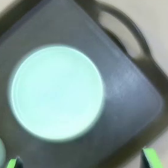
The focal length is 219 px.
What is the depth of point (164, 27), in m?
0.30
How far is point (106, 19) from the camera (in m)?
0.32
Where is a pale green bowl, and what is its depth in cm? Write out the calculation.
Pixel: (56, 93)
Endpoints: (22, 125), (92, 62)
Size in the image = √((92 − 22)² + (125 − 62)²) = 94 px
Physical size ≈ 11.4 cm
Depth = focal length × physical size ÷ size in the image = 219 × 11.4 ÷ 94 = 26.6 cm
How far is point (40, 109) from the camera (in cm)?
27.0
